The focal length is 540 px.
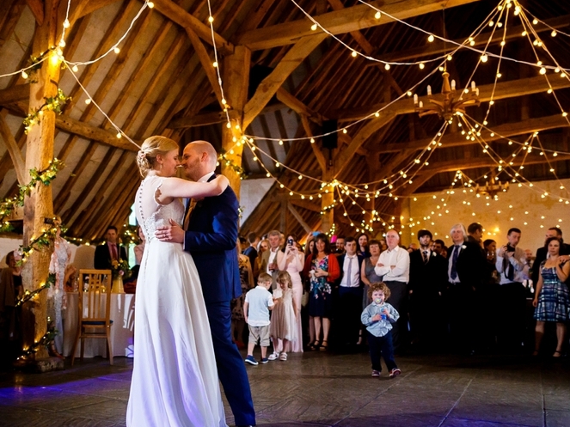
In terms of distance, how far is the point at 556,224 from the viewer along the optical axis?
16118 mm

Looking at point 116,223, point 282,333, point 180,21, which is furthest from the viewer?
point 116,223

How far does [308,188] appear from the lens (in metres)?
13.5

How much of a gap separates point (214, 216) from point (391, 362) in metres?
2.58

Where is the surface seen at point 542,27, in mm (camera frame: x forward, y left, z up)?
(11547, -5458, 3950)

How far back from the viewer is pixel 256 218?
13.3 meters

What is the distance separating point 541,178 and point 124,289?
47.9ft

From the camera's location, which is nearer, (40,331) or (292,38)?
(40,331)

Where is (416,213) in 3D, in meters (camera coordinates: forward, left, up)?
(18.63, -4.50, 0.00)

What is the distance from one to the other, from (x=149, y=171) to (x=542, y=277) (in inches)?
191

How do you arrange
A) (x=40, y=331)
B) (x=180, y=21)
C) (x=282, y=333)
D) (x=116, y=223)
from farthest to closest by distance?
(x=116, y=223) > (x=180, y=21) > (x=282, y=333) > (x=40, y=331)

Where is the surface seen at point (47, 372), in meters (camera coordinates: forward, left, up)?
(4.64, 2.04, -1.37)

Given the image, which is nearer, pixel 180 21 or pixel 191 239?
pixel 191 239

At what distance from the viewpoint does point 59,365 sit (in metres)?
4.83

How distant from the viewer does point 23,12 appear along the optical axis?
6589 mm

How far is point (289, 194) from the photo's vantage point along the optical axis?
1317 centimetres

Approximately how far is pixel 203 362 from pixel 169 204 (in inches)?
29.0

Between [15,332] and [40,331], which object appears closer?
[40,331]

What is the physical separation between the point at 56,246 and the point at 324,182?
666 centimetres

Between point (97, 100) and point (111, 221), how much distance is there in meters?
2.93

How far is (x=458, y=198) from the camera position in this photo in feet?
58.4

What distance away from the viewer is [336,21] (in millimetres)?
7200

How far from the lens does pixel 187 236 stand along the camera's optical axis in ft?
8.10
